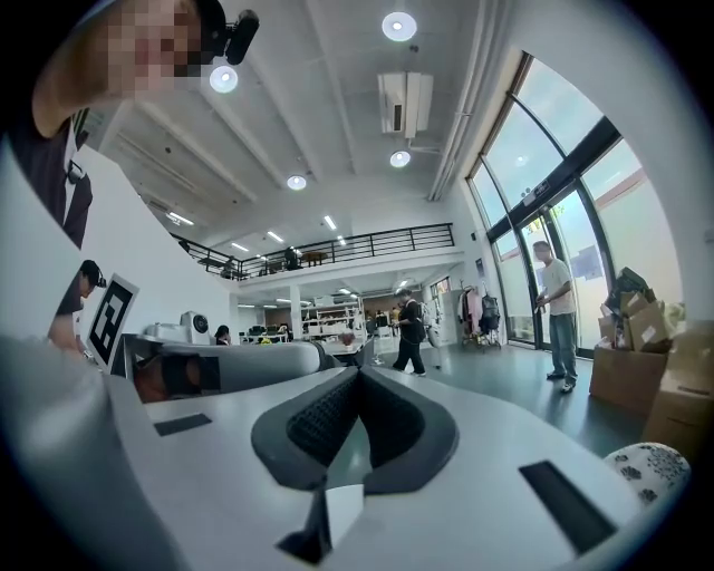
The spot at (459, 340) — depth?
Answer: I'd estimate 4.16 metres.
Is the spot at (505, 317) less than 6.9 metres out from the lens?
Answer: yes
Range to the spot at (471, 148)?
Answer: About 2.78 metres from the camera.
